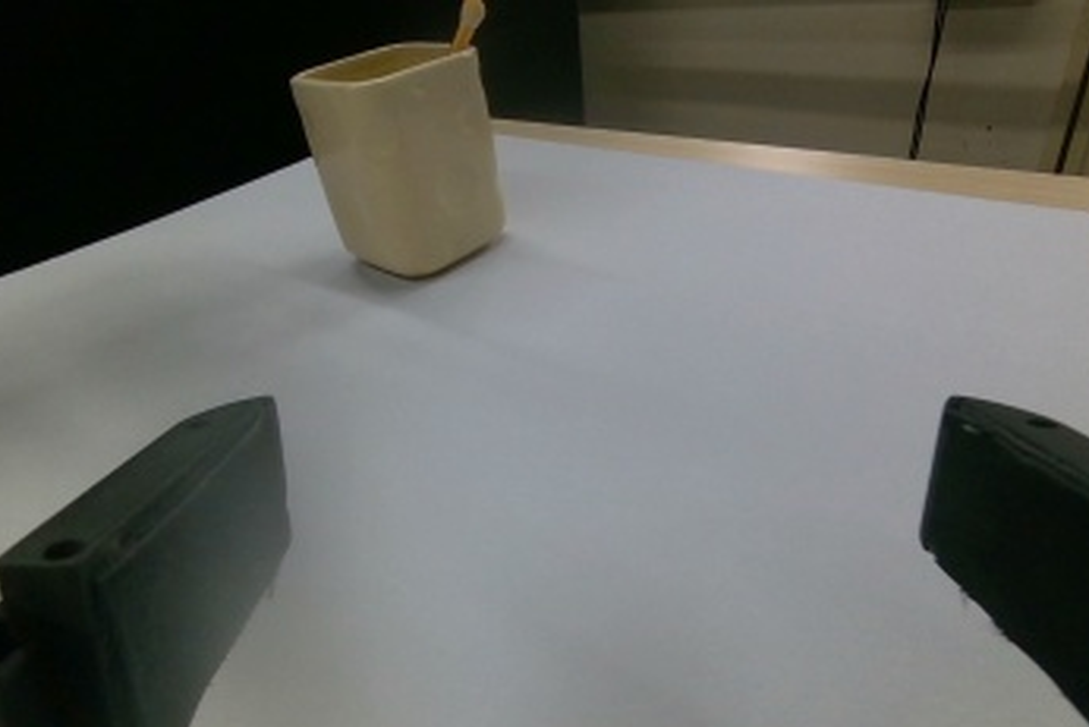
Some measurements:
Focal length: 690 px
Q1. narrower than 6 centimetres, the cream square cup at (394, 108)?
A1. Nope.

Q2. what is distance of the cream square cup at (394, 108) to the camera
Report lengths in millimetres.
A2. 334 millimetres.

